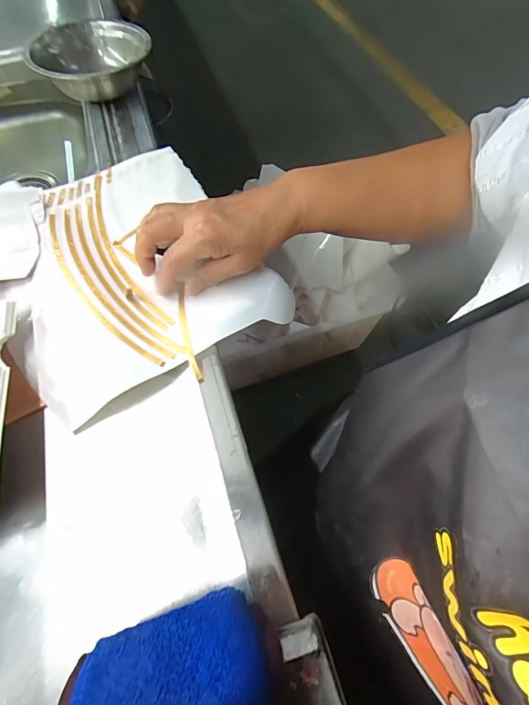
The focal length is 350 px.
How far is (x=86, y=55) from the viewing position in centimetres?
53.4

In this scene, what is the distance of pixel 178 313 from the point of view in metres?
0.33

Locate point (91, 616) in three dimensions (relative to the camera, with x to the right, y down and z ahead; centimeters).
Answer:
(-11.7, 18.0, 24.1)

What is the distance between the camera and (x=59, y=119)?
638 millimetres

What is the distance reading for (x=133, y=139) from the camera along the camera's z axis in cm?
47.3

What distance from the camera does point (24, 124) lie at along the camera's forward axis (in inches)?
25.95

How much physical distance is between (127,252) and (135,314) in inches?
3.24

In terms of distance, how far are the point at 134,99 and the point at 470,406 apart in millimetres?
603

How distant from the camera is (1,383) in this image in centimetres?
27.8

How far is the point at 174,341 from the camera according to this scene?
0.32 metres

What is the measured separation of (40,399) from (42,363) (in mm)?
34

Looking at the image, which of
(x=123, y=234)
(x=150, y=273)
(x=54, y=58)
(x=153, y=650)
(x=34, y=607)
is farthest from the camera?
(x=54, y=58)

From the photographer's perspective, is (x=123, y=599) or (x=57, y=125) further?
(x=57, y=125)

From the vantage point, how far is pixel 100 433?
0.971 ft

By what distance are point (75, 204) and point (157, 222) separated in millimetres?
167

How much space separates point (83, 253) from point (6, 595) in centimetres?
29.4

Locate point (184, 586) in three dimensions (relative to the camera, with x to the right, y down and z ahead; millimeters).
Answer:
(-59, 172, 261)

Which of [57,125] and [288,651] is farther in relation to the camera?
[57,125]

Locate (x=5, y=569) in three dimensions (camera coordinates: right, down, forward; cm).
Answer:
(-18.7, 15.6, 25.5)

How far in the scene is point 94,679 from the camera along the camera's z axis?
186 mm

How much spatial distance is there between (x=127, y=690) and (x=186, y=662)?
0.101 ft

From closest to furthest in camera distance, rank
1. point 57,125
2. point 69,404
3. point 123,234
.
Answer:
point 69,404 < point 123,234 < point 57,125

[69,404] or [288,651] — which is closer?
[288,651]
